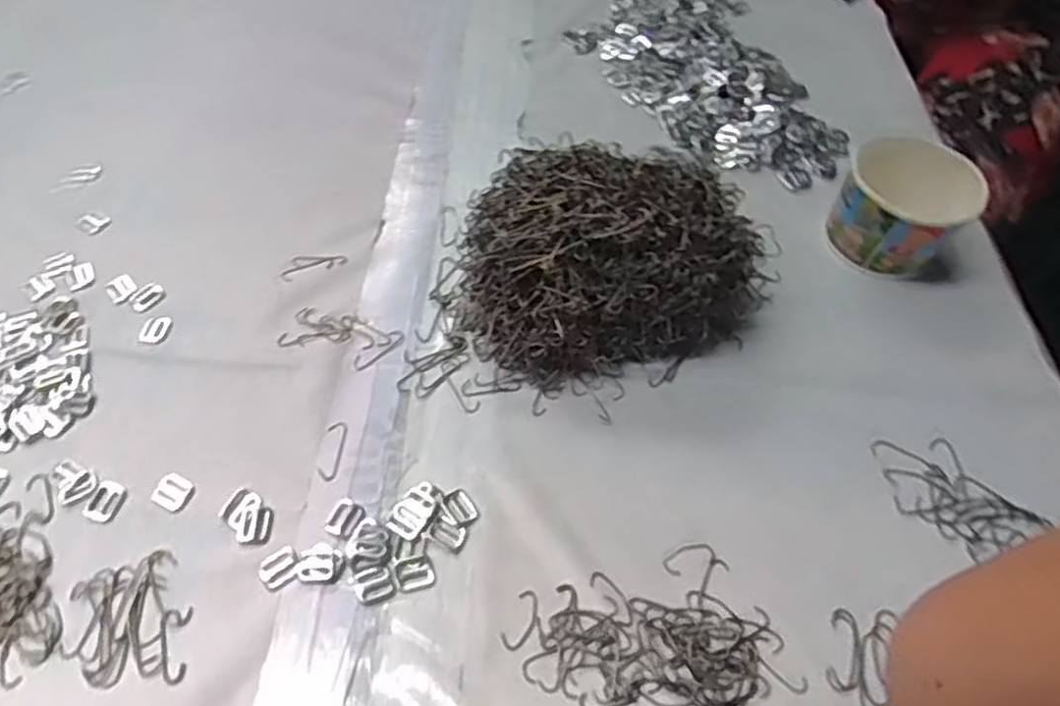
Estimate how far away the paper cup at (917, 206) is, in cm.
55.9
